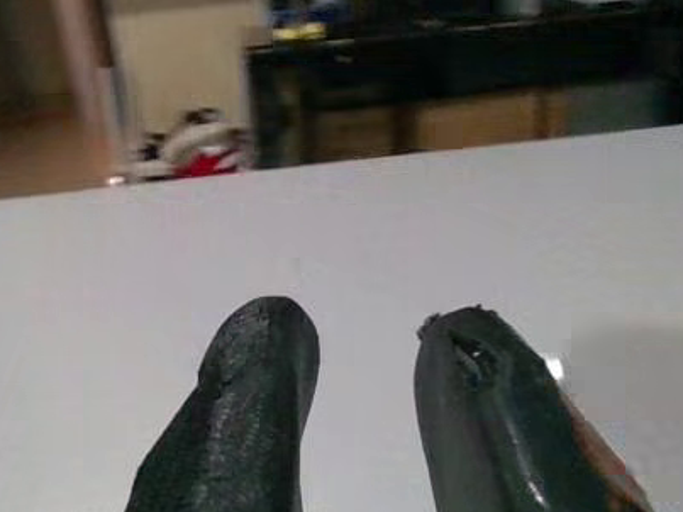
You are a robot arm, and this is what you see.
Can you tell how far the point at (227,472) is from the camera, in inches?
I'd estimate 2.4 inches.
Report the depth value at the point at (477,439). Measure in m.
The depth is 0.071 meters.
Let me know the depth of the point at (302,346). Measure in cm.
About 8.3 centimeters.
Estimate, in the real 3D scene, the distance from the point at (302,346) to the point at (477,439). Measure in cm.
I get 2.4 centimeters.
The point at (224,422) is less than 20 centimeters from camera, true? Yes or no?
yes
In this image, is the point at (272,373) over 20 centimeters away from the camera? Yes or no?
no
